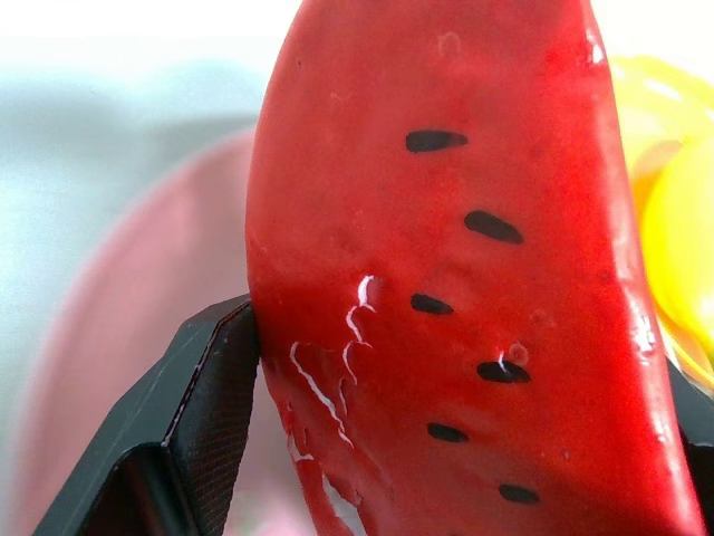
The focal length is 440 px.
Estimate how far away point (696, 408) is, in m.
0.060
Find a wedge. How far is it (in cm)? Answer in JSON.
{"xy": [456, 280], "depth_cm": 6.1}
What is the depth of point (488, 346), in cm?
6.0
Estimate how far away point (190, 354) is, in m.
0.069
